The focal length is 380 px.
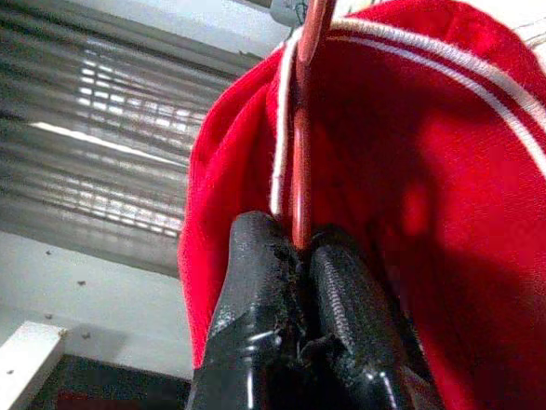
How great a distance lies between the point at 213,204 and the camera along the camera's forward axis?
0.117m

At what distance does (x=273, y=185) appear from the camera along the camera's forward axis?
0.104 meters

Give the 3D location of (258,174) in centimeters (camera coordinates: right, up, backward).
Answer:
(-0.5, 1.0, -12.4)

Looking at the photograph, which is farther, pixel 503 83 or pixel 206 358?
pixel 503 83

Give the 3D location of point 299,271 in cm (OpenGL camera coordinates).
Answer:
(0.5, -1.3, -7.1)

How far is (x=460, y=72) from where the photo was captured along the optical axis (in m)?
0.111

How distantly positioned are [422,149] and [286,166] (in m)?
0.050

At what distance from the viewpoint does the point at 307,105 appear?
3.99 inches

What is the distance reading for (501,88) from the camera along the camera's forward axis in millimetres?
109

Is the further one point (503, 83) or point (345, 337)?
point (503, 83)

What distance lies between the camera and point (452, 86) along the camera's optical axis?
4.46 inches

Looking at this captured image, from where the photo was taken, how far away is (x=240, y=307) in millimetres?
62

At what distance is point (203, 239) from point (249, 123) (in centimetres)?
4.0

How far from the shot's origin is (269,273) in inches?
2.64

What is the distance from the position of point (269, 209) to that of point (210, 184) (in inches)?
0.79

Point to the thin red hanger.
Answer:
(305, 122)
